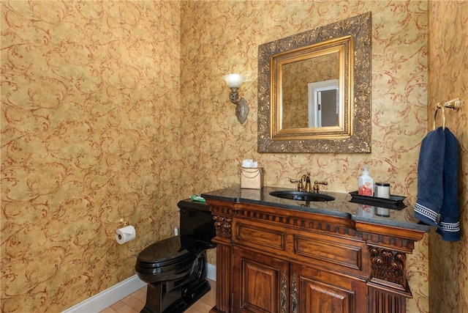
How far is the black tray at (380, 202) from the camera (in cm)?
122.1
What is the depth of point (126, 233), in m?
1.796
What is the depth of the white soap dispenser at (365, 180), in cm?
131.4
